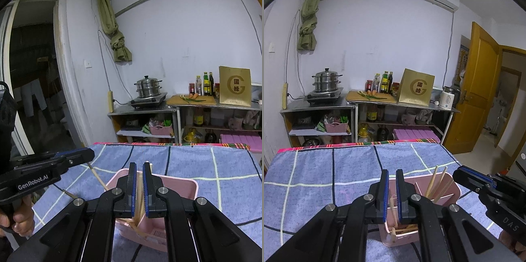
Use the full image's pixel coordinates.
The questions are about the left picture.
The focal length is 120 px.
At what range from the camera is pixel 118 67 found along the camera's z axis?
1.467m

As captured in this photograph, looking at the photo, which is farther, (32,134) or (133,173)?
(32,134)

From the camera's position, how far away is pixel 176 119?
105.4cm

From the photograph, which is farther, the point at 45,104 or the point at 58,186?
the point at 45,104

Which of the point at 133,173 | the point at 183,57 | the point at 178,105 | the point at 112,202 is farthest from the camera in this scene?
the point at 183,57

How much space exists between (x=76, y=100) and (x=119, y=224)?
44.97 inches

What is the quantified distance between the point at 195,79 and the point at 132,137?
1062 mm

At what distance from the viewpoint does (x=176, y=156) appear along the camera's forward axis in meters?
0.417

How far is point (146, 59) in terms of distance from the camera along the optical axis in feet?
4.484

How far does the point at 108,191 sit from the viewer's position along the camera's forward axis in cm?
8.1

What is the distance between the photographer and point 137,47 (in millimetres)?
1331

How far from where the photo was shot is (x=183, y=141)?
124.9 cm

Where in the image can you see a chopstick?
(139, 199)

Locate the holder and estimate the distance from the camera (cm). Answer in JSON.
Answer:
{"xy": [179, 181], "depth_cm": 17.8}

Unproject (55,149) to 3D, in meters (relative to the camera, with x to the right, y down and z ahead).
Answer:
(-1.723, 0.406, 2.434)

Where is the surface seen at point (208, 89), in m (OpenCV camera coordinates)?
(0.829, -0.454, 1.100)

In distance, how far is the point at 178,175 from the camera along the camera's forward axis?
1.125ft

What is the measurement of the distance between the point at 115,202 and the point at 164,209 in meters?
0.033

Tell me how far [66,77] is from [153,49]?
3.411ft
